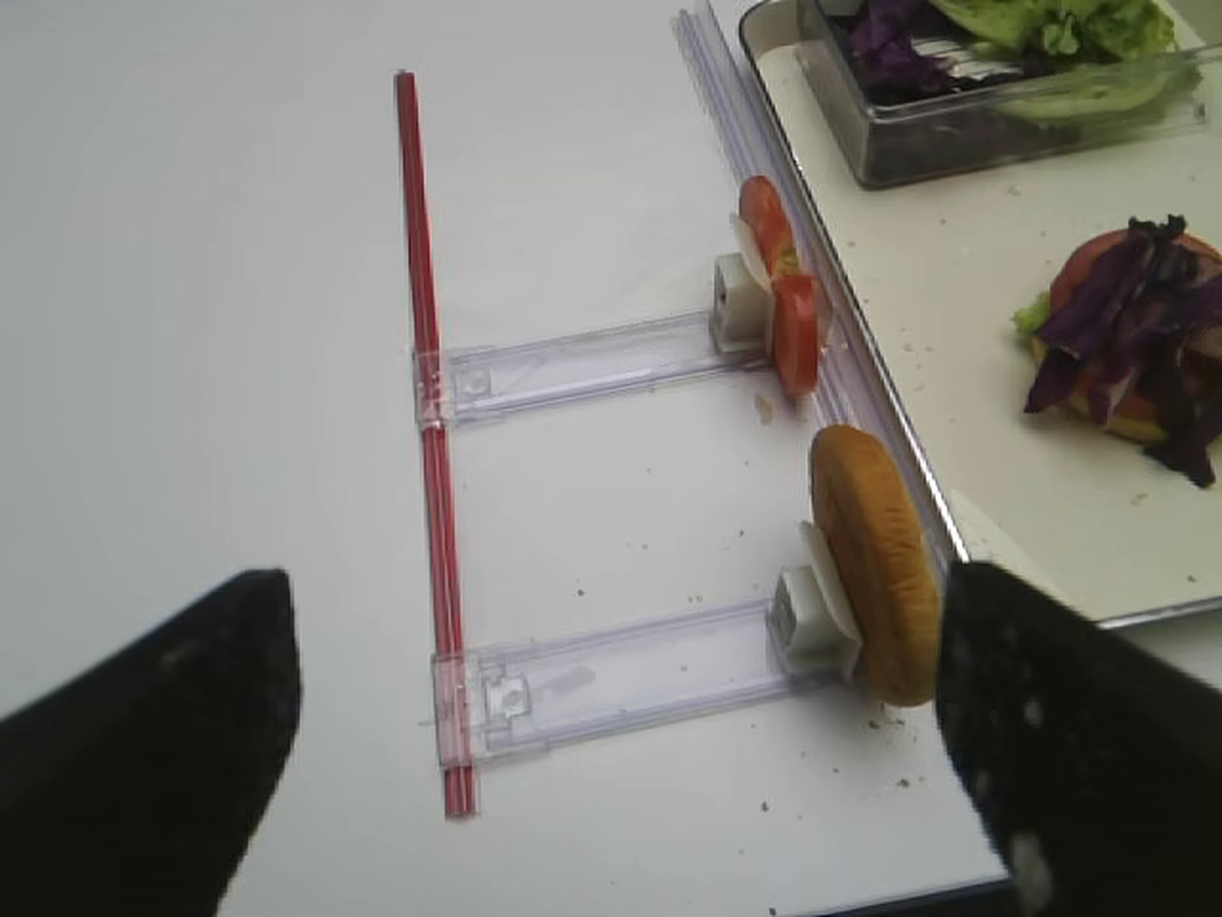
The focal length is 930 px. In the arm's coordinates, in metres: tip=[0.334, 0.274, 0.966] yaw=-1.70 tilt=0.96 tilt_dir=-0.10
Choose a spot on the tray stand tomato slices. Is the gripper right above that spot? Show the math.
Tray stand tomato slices: at (783, 306)
Where the gripper would land: (639, 873)
Error right in the image ≈ 0.061 m
Error up in the image ≈ 0.186 m
Image right, in the arm's axes = (cos(yaw), sin(yaw)) = (cos(-1.70), sin(-1.70)) = (-0.129, -0.992)
Image up, in the arm's axes = (-sin(yaw), cos(yaw)) = (0.992, -0.129)
Move = error right · image right + error up · image up = 0.061 · (-0.129, -0.992) + 0.186 · (0.992, -0.129) = (0.177, -0.085) m
Goal = tip + move = (0.334, 0.274) + (0.177, -0.085) = (0.511, 0.189) m
Length of the move = √(0.177² + (-0.085)²) = 0.196 m
Lined up (within 0.02 m)? 0.196 ≥ 0.02, so no
